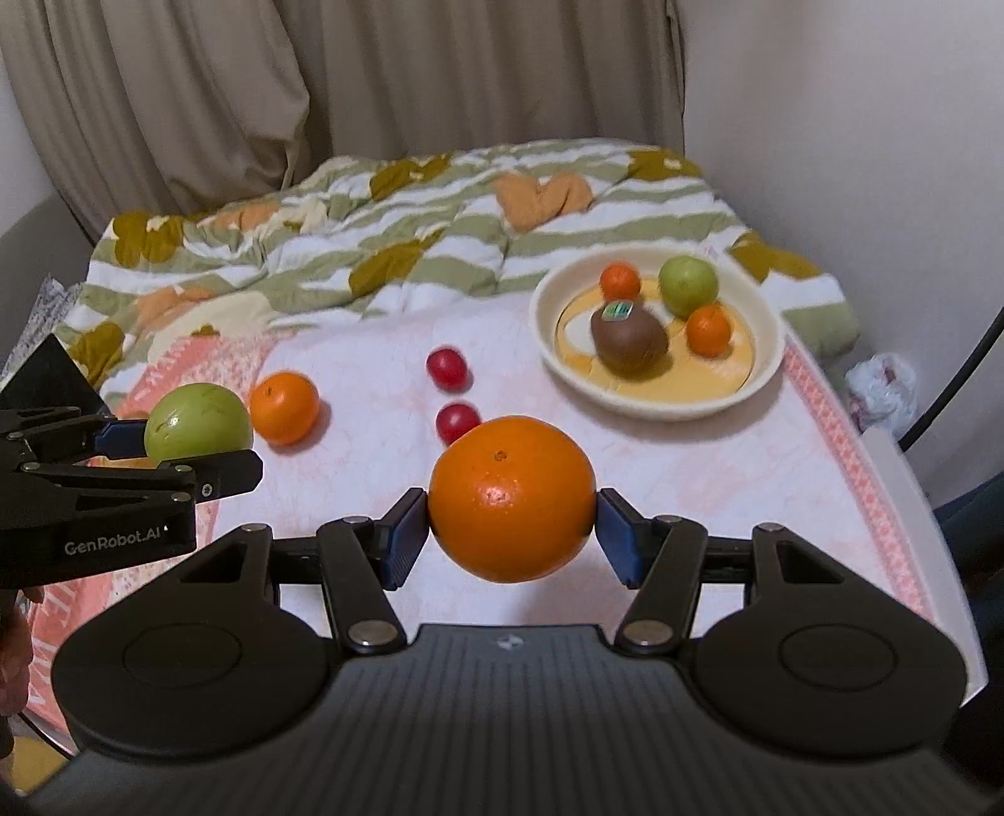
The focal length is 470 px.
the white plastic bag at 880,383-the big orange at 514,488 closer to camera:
The big orange.
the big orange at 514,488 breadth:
4.8 cm.
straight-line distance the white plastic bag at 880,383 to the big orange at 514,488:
80.4 cm.
